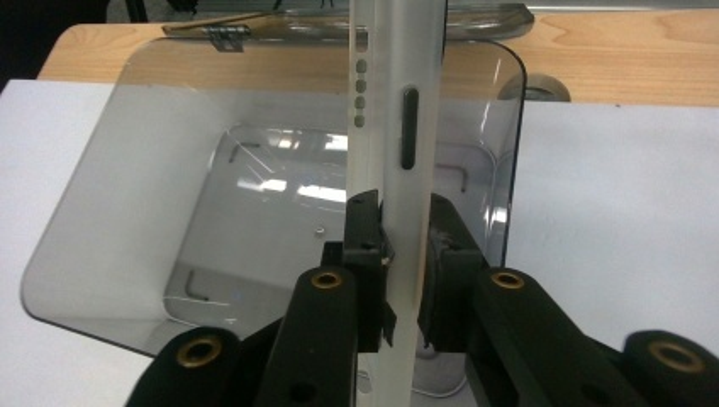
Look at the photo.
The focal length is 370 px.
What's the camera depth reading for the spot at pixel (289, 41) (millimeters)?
209
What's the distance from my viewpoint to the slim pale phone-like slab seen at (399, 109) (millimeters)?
72
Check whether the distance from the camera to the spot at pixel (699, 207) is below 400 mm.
Yes.
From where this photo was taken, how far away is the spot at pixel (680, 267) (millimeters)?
205
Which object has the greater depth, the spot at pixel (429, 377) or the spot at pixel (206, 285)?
spot at pixel (206, 285)
